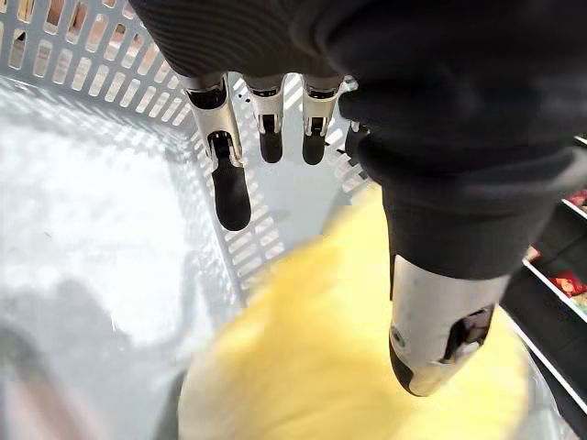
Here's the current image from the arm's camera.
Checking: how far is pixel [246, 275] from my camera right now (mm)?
Roughly 284 millimetres
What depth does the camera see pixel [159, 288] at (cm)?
Roughly 24.2 centimetres
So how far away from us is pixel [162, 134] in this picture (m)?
Roughly 0.323 metres
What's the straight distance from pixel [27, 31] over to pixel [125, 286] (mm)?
Roughly 208 millimetres
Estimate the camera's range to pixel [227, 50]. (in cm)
Roughly 7.7 centimetres
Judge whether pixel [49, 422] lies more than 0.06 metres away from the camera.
Yes
